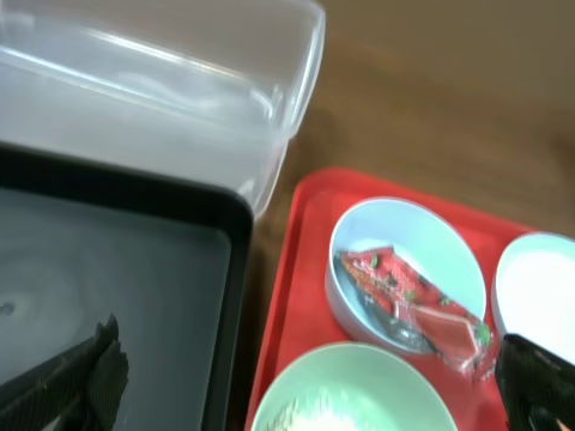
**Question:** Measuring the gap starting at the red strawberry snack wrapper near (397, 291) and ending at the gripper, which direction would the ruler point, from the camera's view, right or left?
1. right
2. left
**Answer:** 2

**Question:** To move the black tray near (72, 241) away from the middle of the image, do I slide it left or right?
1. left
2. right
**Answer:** 1

